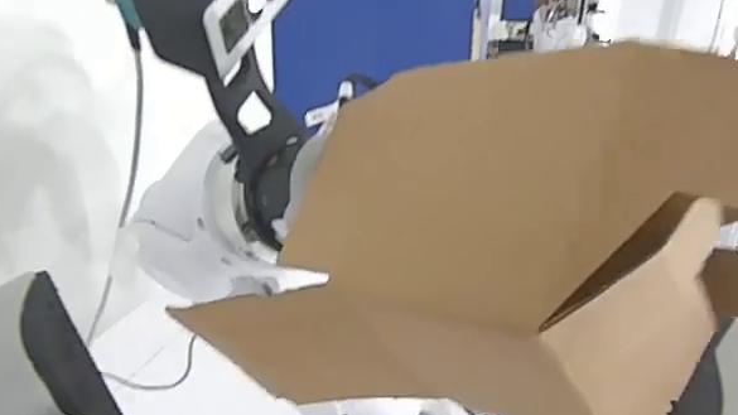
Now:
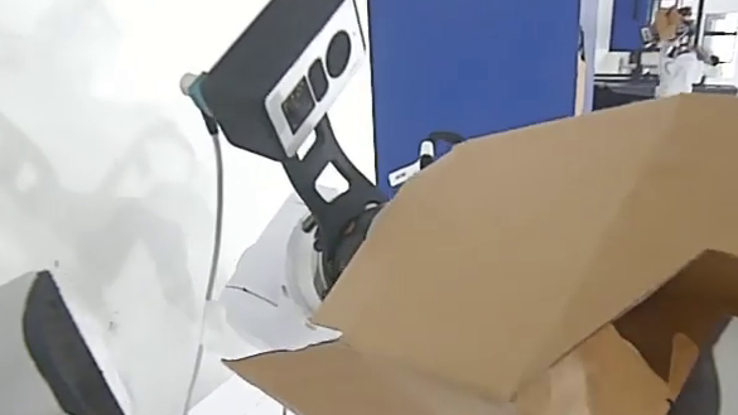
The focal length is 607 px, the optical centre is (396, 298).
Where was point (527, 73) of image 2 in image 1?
[423, 28]
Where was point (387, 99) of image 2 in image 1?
[286, 42]
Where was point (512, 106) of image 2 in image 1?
[411, 65]
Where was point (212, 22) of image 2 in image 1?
out of view
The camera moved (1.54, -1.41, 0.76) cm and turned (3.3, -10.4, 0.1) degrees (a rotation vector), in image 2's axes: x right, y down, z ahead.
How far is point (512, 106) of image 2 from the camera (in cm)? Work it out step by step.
In image 1: (411, 65)
Lens distortion: small
Corrected for the turn = (411, 65) rotated by (-3.3, 10.4, -0.1) degrees = (521, 100)
Disparity in x = 521 − 512 = 9 px, too small to triangulate
Depth by eye ≈ 110.4 cm
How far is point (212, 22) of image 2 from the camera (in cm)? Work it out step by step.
In image 1: out of view, so can't triangulate
Depth by eye ≈ 40.8 cm
